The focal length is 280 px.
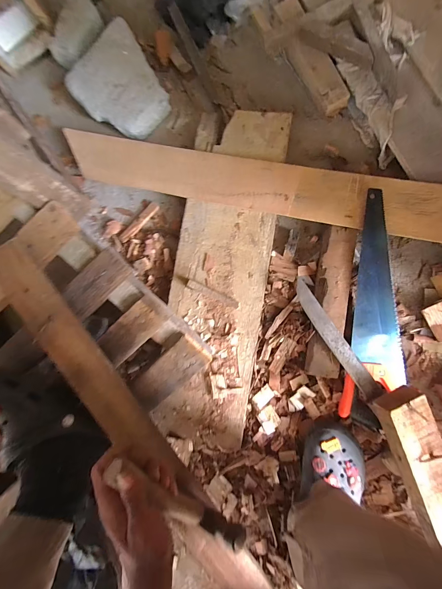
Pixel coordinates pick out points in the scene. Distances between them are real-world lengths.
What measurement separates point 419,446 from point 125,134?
31.43 inches

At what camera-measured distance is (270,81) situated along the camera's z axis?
1.939 ft

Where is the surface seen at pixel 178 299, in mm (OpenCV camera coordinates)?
(-85, 9, 556)

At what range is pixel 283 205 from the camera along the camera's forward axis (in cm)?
53.2

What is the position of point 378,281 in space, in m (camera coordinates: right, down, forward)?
(0.282, -0.023, 0.494)

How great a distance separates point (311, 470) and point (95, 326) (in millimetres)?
483

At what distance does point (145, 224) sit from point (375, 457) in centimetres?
65.4

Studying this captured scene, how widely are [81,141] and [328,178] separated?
0.519 m

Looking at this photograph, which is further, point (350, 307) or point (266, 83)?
point (266, 83)

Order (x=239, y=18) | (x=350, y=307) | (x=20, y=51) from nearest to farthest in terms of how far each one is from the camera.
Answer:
(x=350, y=307), (x=239, y=18), (x=20, y=51)

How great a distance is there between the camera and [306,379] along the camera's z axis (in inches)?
20.68

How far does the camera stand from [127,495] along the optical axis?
271 mm

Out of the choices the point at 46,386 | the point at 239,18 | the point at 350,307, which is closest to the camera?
the point at 46,386

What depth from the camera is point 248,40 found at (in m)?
0.591

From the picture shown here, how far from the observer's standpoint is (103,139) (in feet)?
1.924

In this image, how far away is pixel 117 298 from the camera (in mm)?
474

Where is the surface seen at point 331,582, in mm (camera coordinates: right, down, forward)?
(91, 238, 227)

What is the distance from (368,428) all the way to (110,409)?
0.460 metres

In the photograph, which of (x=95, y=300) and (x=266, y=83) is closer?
(x=95, y=300)

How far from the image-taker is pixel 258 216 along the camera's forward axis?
0.543m

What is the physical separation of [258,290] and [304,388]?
206 mm

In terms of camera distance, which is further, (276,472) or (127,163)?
(127,163)

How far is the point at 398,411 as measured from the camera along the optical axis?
41.1 centimetres
